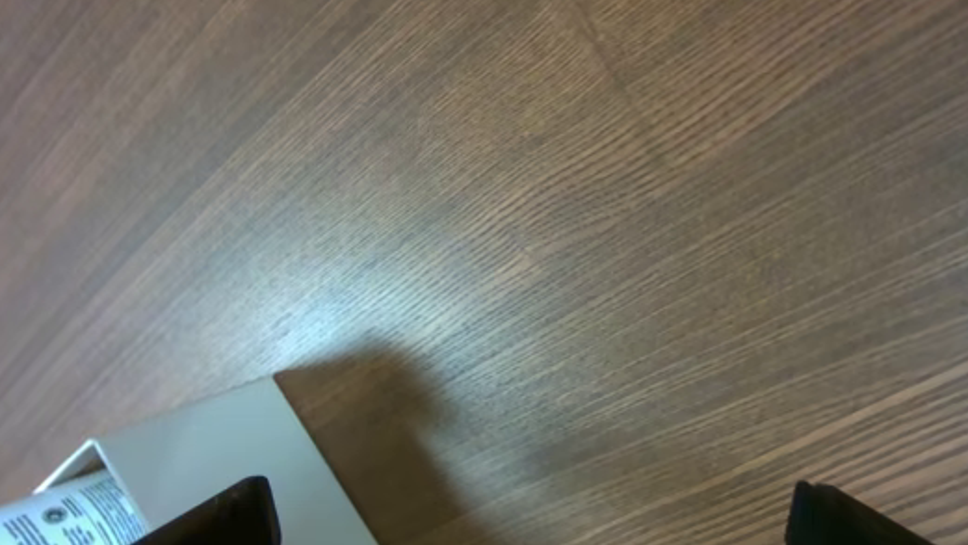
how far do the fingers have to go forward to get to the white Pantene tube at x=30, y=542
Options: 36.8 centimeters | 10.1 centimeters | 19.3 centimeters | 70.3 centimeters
10.1 centimeters
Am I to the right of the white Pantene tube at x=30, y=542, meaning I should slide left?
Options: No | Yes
Yes
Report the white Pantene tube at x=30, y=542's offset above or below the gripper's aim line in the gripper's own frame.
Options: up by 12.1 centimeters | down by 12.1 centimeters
down by 12.1 centimeters
